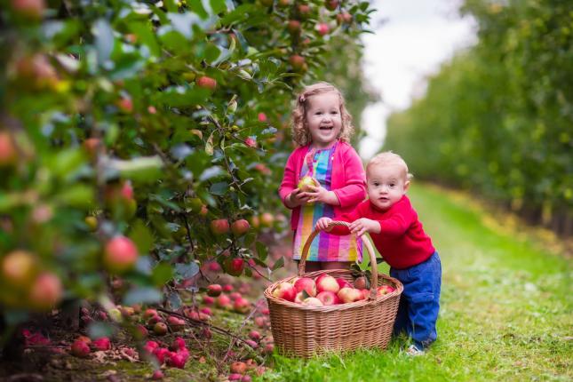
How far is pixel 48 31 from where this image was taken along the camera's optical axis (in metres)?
1.64

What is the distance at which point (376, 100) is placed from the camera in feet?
31.9

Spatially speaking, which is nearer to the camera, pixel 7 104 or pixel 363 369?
pixel 7 104

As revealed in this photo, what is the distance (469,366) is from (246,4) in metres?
2.06

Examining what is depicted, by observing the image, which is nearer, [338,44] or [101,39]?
[101,39]

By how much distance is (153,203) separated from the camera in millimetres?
2434

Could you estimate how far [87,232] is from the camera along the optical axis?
80.8 inches

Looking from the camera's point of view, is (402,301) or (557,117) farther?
(557,117)

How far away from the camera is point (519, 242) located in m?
10.4

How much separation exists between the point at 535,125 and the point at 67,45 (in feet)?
29.3

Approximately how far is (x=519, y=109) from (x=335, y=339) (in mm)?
8578

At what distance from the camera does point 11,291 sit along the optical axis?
4.84ft

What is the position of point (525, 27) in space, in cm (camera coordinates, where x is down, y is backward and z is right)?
(-207, -752, 303)

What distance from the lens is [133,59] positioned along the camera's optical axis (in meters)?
1.77

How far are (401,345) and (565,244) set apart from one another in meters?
7.85

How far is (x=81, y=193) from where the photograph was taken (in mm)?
1486

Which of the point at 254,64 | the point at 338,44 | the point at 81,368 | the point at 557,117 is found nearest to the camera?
the point at 81,368

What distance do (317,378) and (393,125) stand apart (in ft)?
134

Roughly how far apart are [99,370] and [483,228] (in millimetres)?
11192

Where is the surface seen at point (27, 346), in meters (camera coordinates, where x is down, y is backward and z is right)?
(0.68, -2.61, -1.14)

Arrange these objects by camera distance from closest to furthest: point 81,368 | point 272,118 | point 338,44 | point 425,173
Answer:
point 81,368 < point 272,118 < point 338,44 < point 425,173

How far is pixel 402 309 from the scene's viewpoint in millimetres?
3516

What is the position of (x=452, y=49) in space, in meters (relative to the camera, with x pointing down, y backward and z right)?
(-5.08, -21.22, 5.95)
